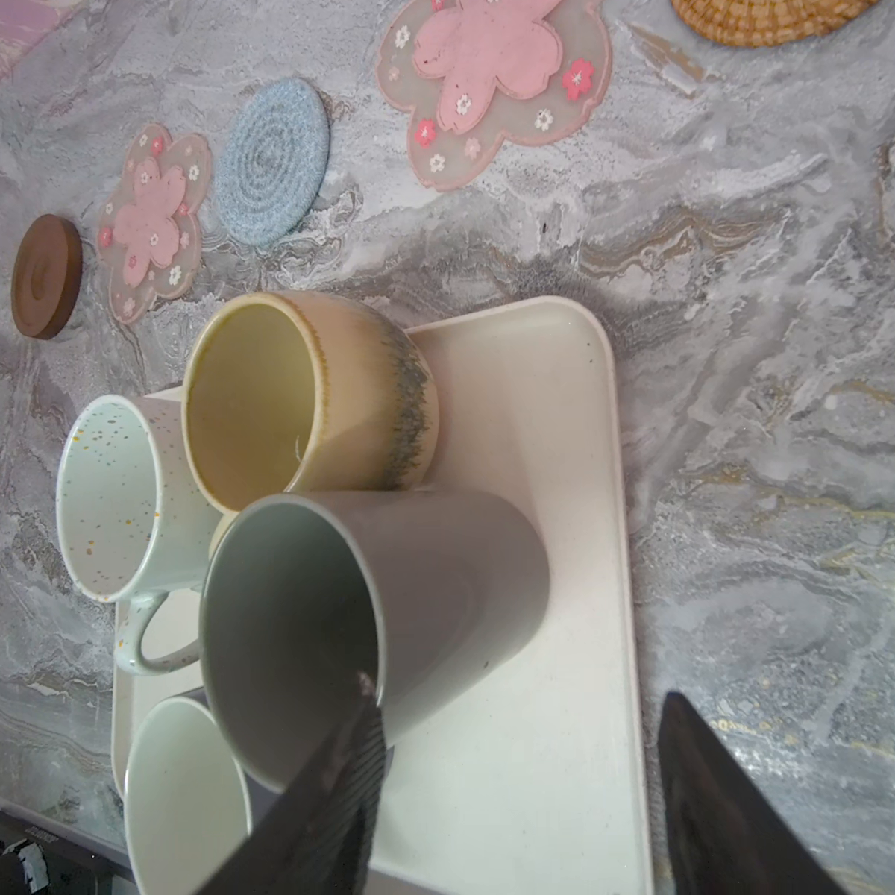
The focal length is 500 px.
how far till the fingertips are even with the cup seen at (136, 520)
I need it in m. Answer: 0.17 metres in the pointing direction.
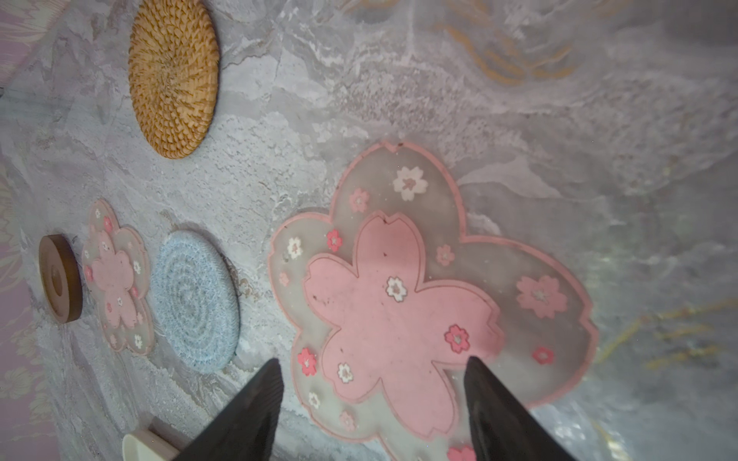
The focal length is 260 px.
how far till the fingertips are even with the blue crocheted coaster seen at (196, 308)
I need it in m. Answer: 0.09 metres in the pointing direction.
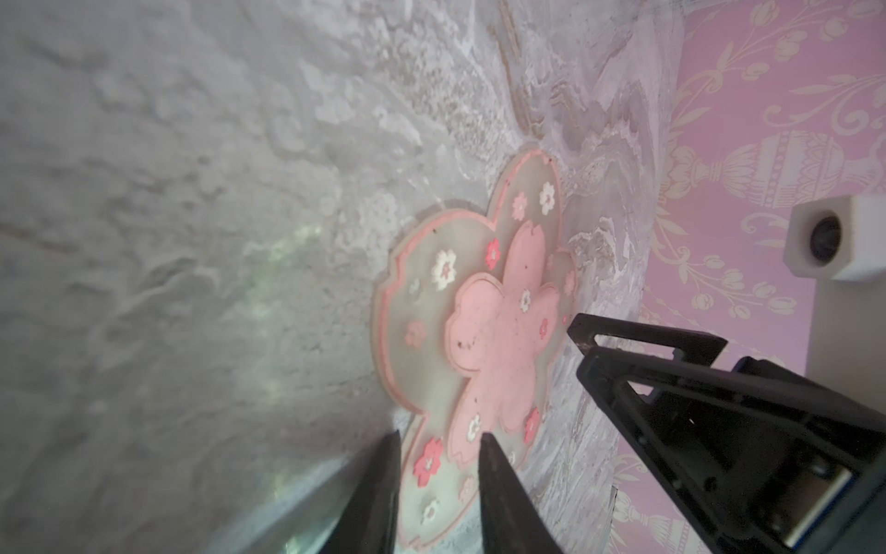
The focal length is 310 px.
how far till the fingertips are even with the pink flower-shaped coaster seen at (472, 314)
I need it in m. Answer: 0.04 metres in the pointing direction.
